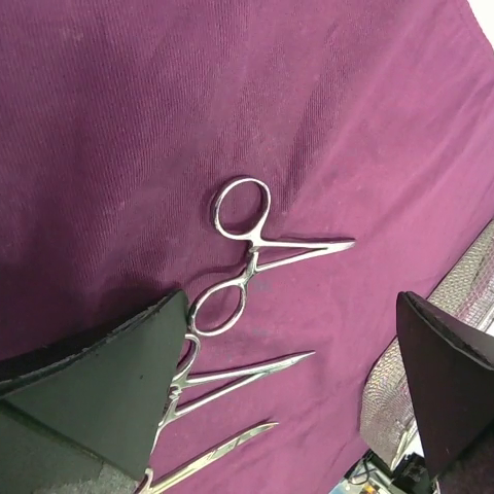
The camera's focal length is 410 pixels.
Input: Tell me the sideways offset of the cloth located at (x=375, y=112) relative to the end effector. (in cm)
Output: Right by 3.7 cm
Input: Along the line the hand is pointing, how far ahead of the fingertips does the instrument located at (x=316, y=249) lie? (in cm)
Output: 5.1 cm
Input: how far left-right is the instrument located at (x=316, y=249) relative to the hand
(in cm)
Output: Right by 1.1 cm
